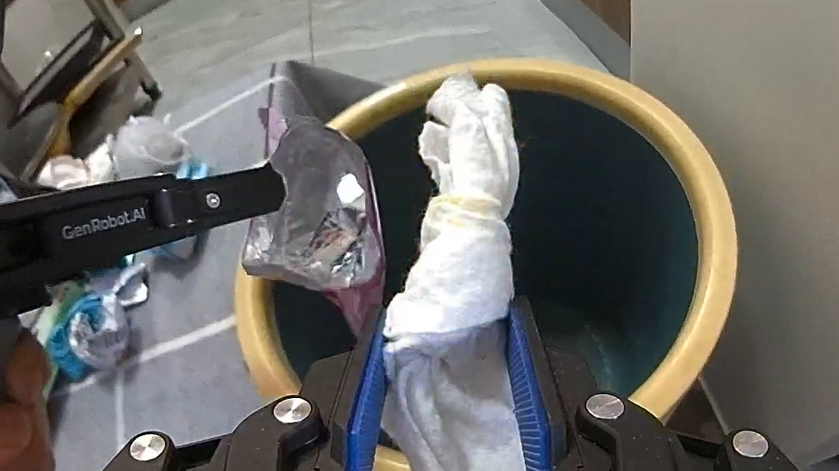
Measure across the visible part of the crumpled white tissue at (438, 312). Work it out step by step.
Actual span ≈ 2.9 cm
Opposite edges: (385, 314), (509, 310)
Span in the image = √((509 - 385)² + (314 - 310)²) = 124 px
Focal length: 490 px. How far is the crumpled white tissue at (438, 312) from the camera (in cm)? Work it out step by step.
Distance = focal length × actual span / span in the image = 490 × 2.9 / 124 = 11.5 cm
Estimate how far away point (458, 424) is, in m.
0.11
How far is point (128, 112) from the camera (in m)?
0.85
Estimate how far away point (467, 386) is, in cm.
11.0
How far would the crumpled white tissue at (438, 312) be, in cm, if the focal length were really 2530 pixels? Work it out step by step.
Distance = focal length × actual span / span in the image = 2530 × 2.9 / 124 = 59.2 cm
